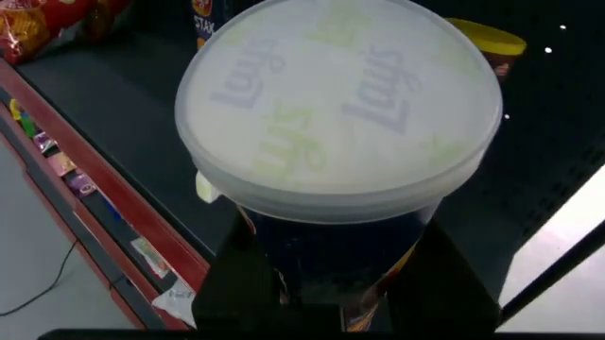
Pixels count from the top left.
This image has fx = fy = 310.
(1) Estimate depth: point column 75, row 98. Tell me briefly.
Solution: The camera is separated from point column 75, row 98 by 479 mm.
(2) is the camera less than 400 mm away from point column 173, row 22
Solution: no
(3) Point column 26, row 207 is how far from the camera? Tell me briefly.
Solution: The z-distance from the camera to point column 26, row 207 is 1291 mm.
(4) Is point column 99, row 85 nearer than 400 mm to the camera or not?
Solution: no
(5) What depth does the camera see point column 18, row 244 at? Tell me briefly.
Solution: Point column 18, row 244 is at a depth of 1180 mm.
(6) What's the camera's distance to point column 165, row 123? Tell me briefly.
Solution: From the viewpoint of this photo, point column 165, row 123 is 450 mm away.
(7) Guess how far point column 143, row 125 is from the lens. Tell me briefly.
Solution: The camera sees point column 143, row 125 at a depth of 443 mm.
